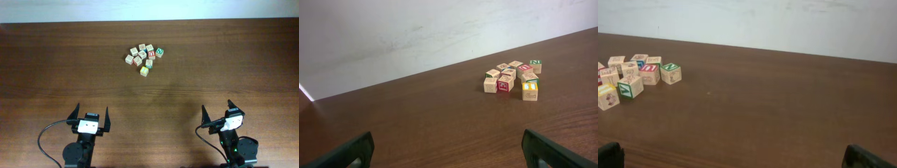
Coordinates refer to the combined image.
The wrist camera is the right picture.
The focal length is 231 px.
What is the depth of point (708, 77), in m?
0.489
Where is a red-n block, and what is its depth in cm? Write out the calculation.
Pixel: (650, 73)
Endpoints: (649, 64), (649, 85)
Size in the image = 85 - 64 = 21 px
Real size ~ 4.2 cm
Distance from the camera = focal length * real size / size in the image = 231 * 4.2 / 21 = 46.2 cm
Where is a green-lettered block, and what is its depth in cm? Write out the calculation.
Pixel: (629, 88)
Endpoints: (629, 76), (632, 98)
Size in the image = sqrt((632 - 629)**2 + (98 - 76)**2) = 22 px
Real size ~ 4.0 cm
Distance from the camera = focal length * real size / size in the image = 231 * 4.0 / 22 = 42.0 cm
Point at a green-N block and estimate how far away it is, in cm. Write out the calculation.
Pixel: (670, 71)
Endpoints: (660, 73), (681, 73)
Size in the image = 681 - 660 = 21 px
Real size ~ 4.0 cm
Distance from the camera = focal length * real size / size in the image = 231 * 4.0 / 21 = 44.0 cm
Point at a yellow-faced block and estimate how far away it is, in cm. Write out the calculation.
Pixel: (605, 96)
Endpoints: (601, 85), (610, 108)
Size in the image = sqrt((610 - 601)**2 + (108 - 85)**2) = 25 px
Real size ~ 4.1 cm
Distance from the camera = focal length * real size / size in the image = 231 * 4.1 / 25 = 37.9 cm
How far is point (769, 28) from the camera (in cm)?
60.1
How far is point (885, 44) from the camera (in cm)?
55.9
